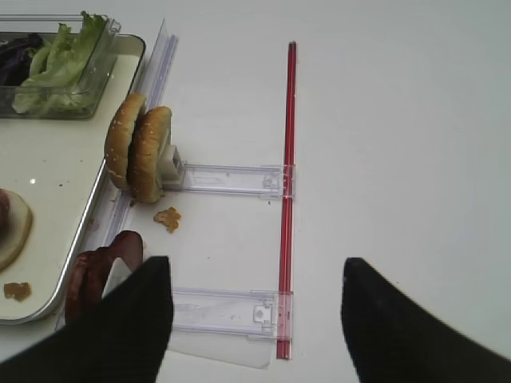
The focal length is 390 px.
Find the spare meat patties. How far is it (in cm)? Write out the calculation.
Pixel: (101, 271)
Edges: (65, 301), (137, 233)
Apparent size = √((137 - 65)² + (301 - 233)²) = 99 px
Real size ≈ 7.3 cm
Distance = focal length · real size / apparent size = 390 · 7.3 / 99 = 28.8 cm
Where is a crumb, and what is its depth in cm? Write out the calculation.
Pixel: (167, 219)
Edges: (160, 211), (179, 225)
Apparent size = √((179 - 160)² + (225 - 211)²) = 24 px
Real size ≈ 2.4 cm
Distance = focal length · real size / apparent size = 390 · 2.4 / 24 = 39.0 cm
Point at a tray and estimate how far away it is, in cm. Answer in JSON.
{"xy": [77, 232], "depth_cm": 35.2}
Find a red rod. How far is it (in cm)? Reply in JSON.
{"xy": [286, 191], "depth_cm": 39.6}
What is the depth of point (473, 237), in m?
0.365
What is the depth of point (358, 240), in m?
0.365
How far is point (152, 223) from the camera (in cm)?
37.6
